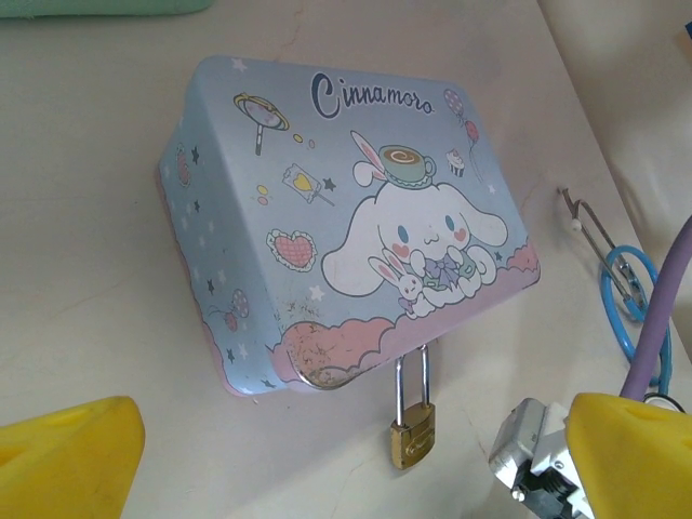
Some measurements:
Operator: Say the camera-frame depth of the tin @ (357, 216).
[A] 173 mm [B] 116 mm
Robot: A
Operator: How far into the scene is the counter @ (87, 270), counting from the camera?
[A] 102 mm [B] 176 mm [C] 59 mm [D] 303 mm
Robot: B
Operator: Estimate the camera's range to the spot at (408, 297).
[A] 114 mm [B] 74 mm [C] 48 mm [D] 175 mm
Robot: D
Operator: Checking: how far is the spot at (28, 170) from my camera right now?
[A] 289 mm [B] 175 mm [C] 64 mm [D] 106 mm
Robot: B
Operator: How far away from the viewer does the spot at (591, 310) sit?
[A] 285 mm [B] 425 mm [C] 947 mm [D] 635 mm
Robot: B
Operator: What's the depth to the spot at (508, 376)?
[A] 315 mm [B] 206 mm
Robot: A
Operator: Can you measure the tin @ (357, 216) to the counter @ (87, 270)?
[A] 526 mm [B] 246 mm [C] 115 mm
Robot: C
